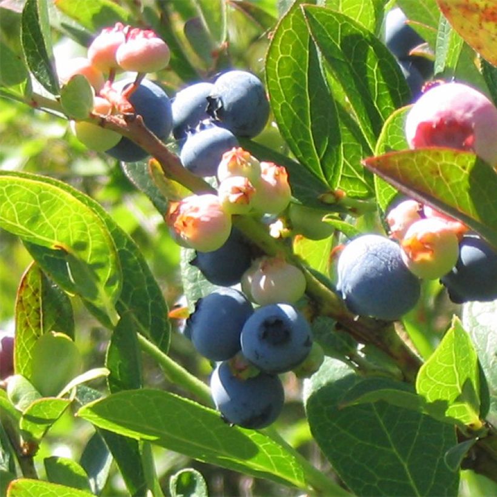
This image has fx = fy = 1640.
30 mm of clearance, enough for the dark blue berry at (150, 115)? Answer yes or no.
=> yes
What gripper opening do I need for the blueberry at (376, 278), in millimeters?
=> 14 mm
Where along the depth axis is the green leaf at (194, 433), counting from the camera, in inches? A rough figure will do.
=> 11 in
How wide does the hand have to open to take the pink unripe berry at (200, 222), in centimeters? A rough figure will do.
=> 1 cm
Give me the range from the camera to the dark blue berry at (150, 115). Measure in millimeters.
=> 273 mm
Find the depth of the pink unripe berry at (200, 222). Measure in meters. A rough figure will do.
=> 0.25 m
